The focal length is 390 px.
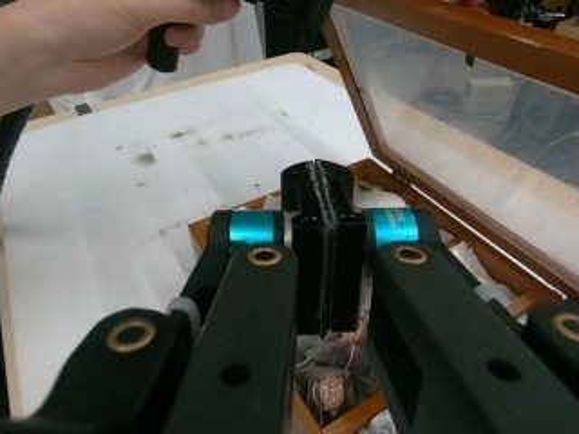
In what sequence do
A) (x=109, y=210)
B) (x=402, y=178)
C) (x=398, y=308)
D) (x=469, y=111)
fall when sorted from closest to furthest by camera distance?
(x=398, y=308) < (x=469, y=111) < (x=402, y=178) < (x=109, y=210)

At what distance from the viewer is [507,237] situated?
28.5 centimetres

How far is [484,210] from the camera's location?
0.949 ft

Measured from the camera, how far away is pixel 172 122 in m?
0.568

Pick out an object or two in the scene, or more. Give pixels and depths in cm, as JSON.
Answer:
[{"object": "lid", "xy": [534, 136], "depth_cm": 19.3}]

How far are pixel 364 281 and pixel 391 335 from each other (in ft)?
0.062

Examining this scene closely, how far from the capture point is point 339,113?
583mm

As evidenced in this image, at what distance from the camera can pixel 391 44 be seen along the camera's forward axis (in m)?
0.226

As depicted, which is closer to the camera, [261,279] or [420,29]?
[261,279]

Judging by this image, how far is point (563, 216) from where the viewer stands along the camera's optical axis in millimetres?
217

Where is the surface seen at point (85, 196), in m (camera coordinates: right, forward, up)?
(-0.231, 0.439, 0.024)

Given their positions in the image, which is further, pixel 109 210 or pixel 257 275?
pixel 109 210

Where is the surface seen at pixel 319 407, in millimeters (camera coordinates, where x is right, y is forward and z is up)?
(17, 225, -110)

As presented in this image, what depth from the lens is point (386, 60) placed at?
0.246 m

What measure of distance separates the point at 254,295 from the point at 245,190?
0.382m

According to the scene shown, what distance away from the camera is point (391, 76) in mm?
257

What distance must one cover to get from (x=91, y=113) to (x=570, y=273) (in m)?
0.633
